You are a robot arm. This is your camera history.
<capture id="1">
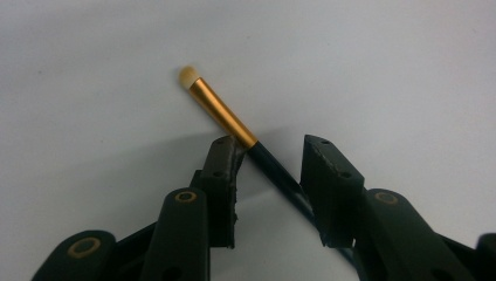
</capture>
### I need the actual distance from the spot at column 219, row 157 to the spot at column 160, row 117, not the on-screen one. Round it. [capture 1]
2 inches.

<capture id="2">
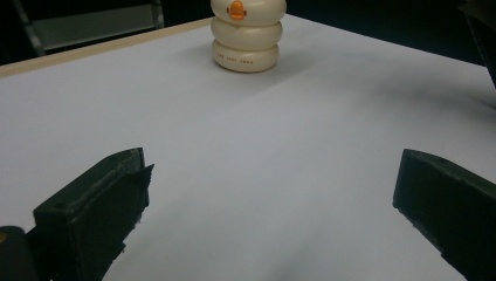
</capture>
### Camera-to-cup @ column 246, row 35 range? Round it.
13 inches.

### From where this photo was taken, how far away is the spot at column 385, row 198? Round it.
9 inches.

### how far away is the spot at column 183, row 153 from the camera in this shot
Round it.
9 inches.

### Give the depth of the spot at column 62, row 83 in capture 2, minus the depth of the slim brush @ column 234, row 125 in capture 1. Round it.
8 inches.

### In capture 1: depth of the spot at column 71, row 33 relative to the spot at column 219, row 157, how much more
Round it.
1 inch.

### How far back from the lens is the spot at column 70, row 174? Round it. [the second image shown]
8 inches.

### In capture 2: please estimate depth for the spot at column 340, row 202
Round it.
8 inches.

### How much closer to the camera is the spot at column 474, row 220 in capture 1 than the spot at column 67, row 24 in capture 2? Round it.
51 inches.

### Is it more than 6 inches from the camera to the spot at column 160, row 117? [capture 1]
No.

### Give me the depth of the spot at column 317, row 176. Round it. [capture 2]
9 inches.

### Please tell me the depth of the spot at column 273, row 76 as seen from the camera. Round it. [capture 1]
5 inches.

